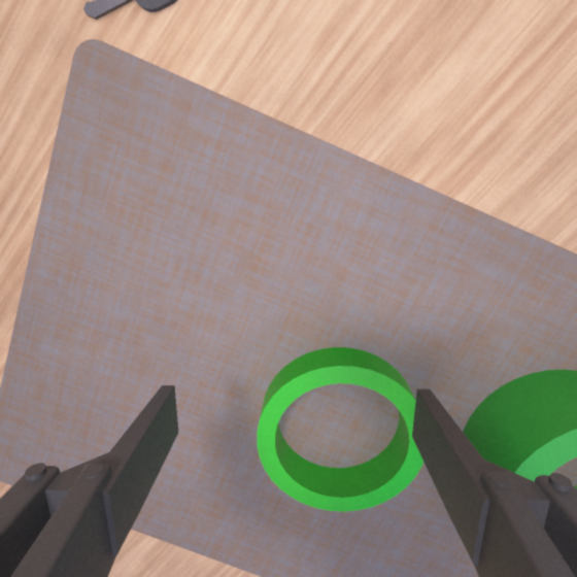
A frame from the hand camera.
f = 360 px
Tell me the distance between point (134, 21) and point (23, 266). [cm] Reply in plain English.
It's about 15 centimeters.
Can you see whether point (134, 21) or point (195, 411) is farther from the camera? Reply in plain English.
Point (195, 411) lies farther out.
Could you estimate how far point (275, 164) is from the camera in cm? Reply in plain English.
Approximately 19 centimeters.
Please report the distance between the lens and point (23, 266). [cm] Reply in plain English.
Around 21 centimeters.
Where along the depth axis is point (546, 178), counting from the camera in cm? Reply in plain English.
Somewhere near 19 centimeters.
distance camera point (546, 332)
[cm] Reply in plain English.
Roughly 21 centimeters.
